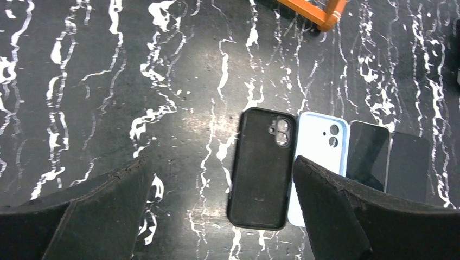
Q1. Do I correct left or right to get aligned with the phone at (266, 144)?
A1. right

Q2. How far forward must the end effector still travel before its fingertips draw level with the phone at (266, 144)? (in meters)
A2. 0.102

